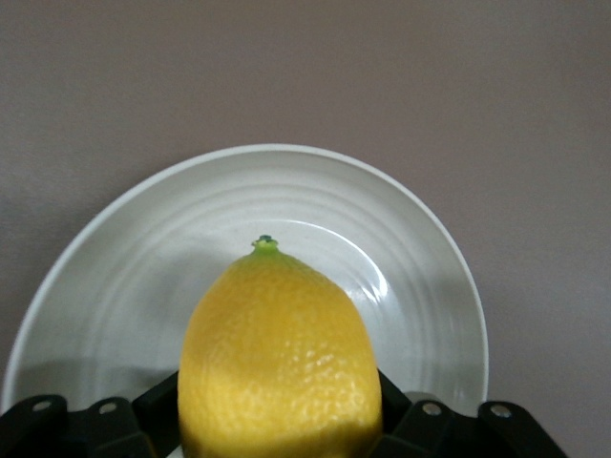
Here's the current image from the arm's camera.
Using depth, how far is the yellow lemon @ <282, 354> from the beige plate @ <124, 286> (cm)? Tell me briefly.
My estimate is 8.0 centimetres.
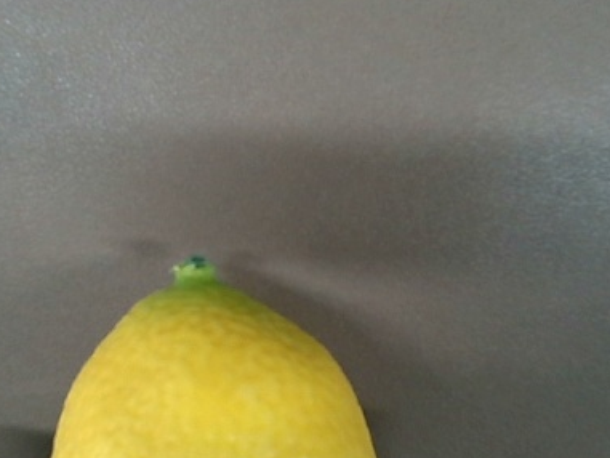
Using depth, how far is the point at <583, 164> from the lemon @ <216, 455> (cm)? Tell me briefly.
My estimate is 11.0 centimetres.
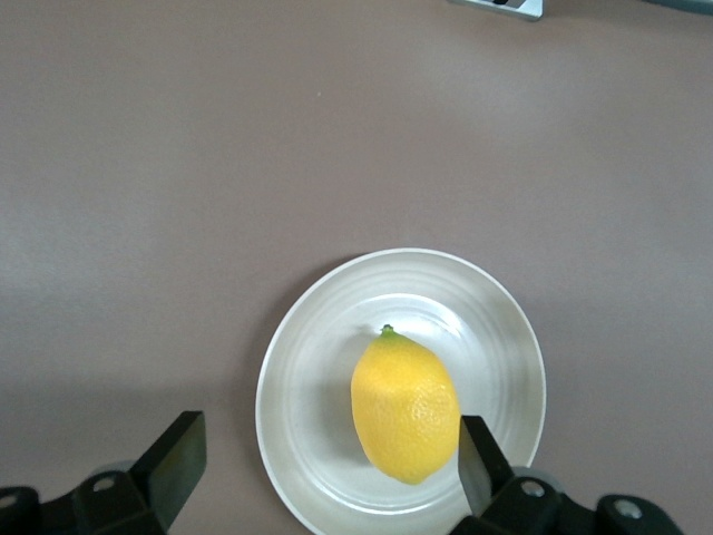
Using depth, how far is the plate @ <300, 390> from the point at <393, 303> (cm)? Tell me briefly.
My estimate is 8.3 centimetres.
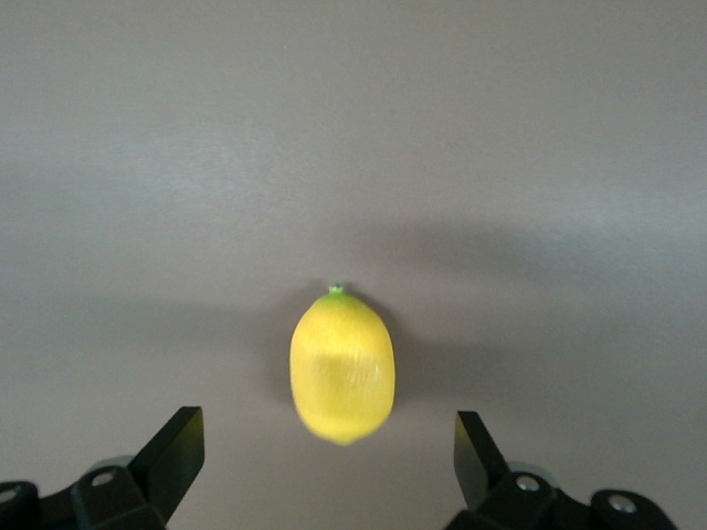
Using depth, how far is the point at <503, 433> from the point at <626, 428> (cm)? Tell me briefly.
My estimate is 8.7 centimetres.
